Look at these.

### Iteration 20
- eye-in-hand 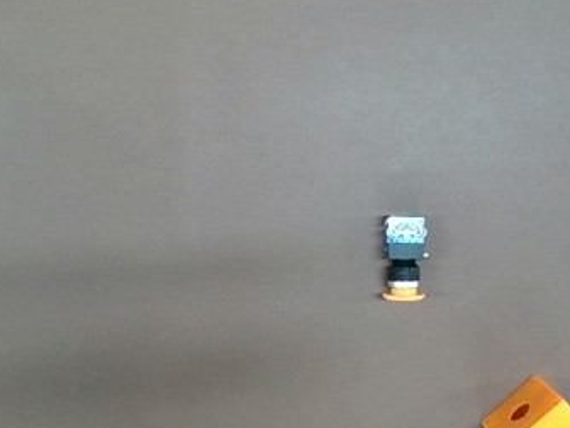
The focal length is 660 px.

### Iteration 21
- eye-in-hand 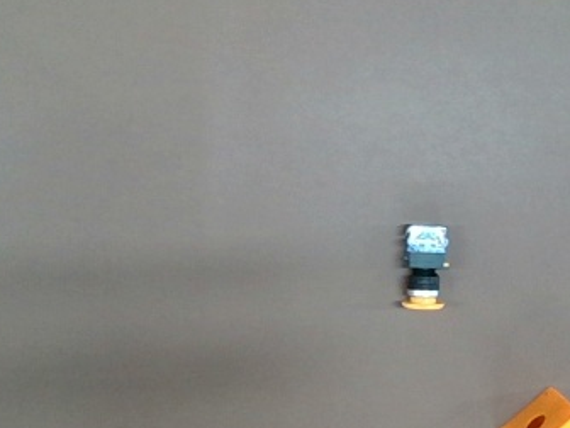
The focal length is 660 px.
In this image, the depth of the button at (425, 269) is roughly 580 millimeters.
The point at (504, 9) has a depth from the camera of 591 millimeters.
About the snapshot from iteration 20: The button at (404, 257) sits 575 millimeters from the camera.
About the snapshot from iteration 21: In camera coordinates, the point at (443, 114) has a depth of 599 millimeters.
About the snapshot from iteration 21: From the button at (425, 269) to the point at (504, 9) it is 242 millimeters.
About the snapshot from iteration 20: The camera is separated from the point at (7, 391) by 630 millimeters.
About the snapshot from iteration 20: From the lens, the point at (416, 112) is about 596 millimeters away.
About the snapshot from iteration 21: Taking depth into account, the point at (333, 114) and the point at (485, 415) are 321 millimeters apart.
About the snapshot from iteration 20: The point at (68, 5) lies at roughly 606 millimeters from the camera.
